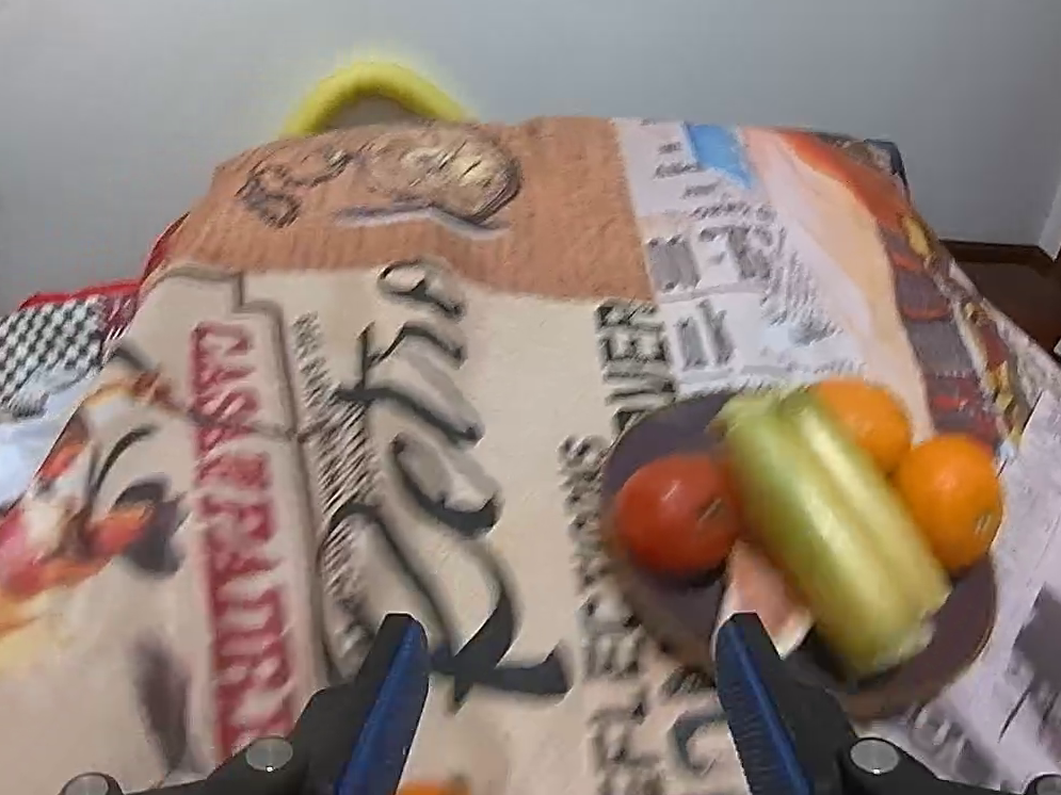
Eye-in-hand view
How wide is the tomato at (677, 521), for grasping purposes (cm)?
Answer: approximately 4.6 cm
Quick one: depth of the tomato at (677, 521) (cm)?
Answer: approximately 23.6 cm
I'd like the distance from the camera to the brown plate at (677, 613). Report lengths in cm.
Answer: approximately 23.4 cm
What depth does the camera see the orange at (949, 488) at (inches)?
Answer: approximately 9.7 in
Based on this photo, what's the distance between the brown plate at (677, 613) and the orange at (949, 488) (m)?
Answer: approximately 0.130 m
